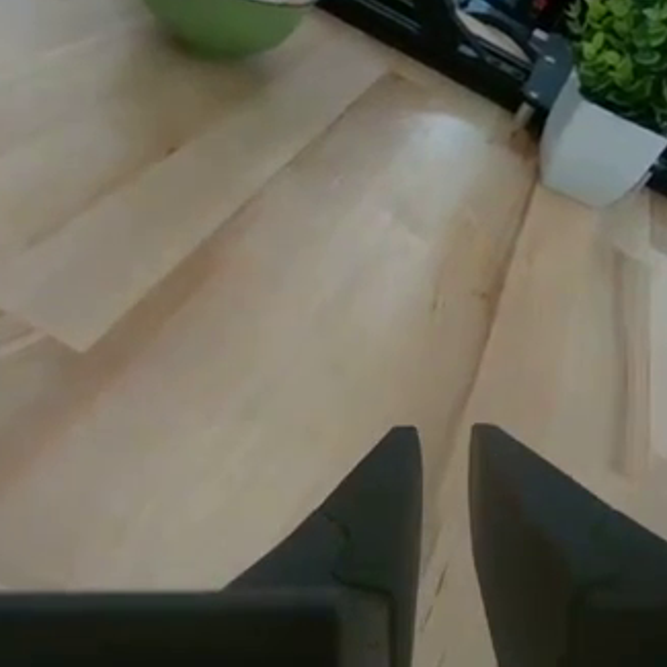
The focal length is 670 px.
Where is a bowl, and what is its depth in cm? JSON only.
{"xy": [230, 15], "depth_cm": 36.9}
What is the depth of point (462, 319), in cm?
33.2
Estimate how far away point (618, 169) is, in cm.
44.6
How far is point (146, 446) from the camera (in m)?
0.219
